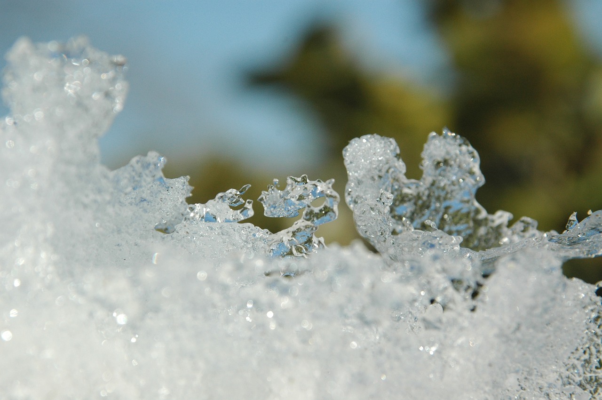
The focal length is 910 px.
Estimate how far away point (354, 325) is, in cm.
13.8
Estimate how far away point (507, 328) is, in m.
0.153
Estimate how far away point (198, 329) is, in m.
0.136
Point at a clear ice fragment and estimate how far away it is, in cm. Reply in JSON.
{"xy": [421, 196], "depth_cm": 21.9}
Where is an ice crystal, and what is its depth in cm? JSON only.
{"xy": [292, 208], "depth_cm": 19.4}
